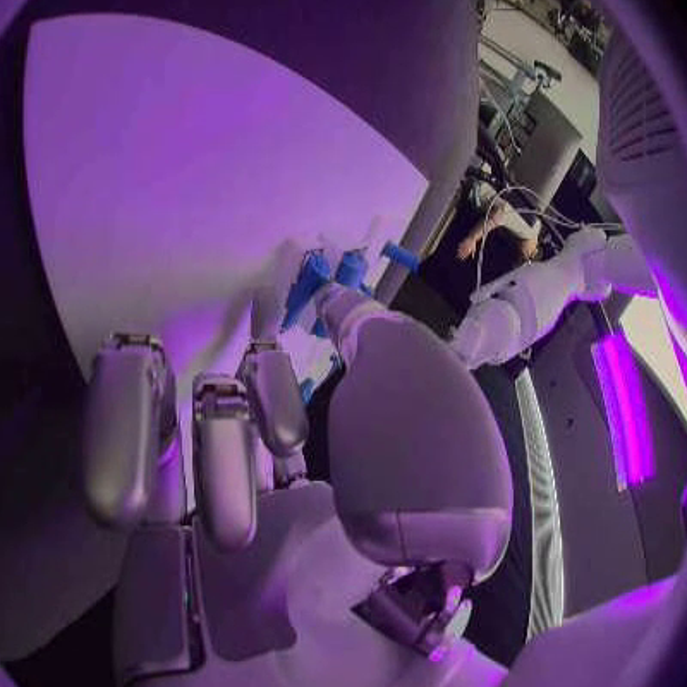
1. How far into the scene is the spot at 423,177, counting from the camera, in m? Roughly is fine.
0.26 m
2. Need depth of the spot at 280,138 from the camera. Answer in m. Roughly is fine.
0.08 m
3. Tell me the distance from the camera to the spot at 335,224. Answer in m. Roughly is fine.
0.15 m
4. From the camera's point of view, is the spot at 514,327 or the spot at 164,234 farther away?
The spot at 514,327
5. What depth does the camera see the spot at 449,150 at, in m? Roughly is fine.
0.29 m
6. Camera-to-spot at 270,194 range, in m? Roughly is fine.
0.09 m
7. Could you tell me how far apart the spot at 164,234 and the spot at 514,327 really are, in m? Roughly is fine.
0.41 m
